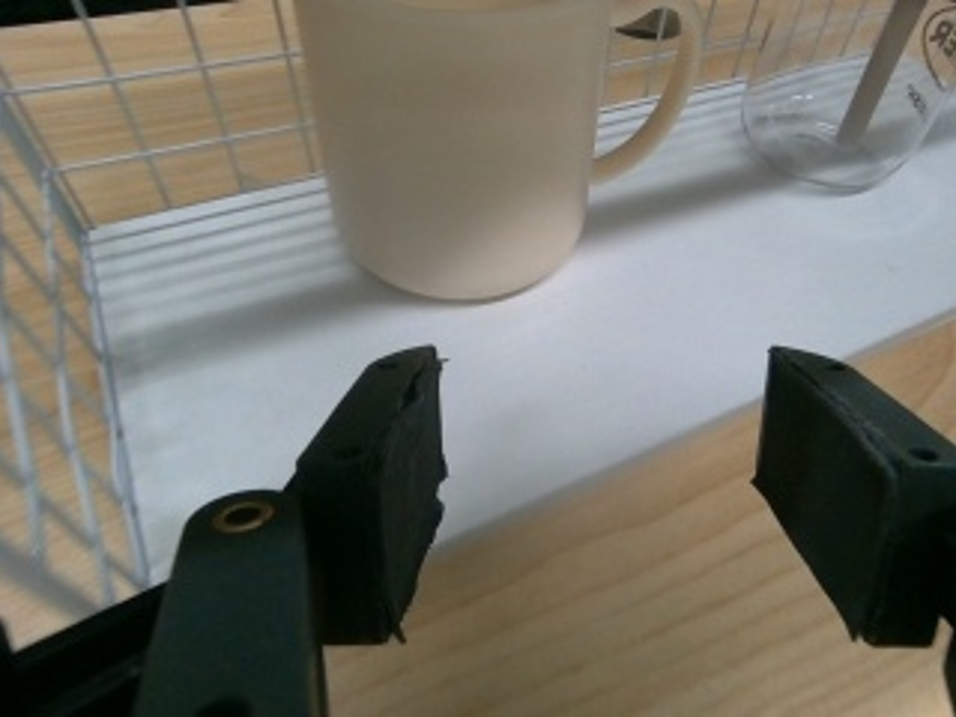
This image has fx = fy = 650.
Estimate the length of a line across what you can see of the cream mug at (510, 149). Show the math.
Real size: about 10.2 cm
Opposite edges: (324, 149), (649, 149)
Apparent size = 649 - 324 = 325 px
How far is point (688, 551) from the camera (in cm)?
18.1
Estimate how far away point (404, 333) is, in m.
0.201
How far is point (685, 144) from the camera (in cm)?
27.3
